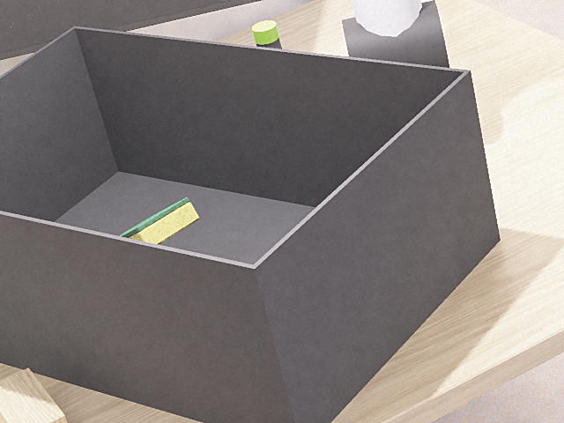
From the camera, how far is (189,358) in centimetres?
164.7

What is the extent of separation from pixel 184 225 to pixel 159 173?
0.975 feet

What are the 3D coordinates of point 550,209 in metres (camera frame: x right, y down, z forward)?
(0.314, -0.003, 1.905)

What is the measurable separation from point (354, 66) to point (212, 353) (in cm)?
41.5

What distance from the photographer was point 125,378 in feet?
5.70

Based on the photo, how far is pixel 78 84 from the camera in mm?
2134

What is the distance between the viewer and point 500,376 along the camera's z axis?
1.68 m

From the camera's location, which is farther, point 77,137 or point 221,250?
point 77,137

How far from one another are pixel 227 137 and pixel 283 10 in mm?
586

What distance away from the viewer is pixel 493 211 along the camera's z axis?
72.74 inches

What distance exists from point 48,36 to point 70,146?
0.20 m

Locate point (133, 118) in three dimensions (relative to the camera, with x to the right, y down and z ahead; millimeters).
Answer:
(-195, -122, 2140)

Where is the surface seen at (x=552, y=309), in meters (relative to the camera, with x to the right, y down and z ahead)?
(0.288, 0.104, 1.732)

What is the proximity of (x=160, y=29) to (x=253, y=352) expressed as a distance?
1020 mm

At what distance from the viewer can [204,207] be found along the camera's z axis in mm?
2081

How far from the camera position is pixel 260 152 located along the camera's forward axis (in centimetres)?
202.7

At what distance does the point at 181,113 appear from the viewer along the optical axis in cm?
207.7

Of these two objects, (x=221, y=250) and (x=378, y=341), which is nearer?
(x=378, y=341)

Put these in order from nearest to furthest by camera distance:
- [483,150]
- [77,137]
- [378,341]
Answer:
[378,341], [483,150], [77,137]

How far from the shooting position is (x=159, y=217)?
1.86 m

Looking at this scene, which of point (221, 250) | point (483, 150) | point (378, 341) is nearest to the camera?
point (378, 341)

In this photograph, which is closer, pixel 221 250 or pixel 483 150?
pixel 483 150

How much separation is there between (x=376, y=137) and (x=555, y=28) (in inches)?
88.63
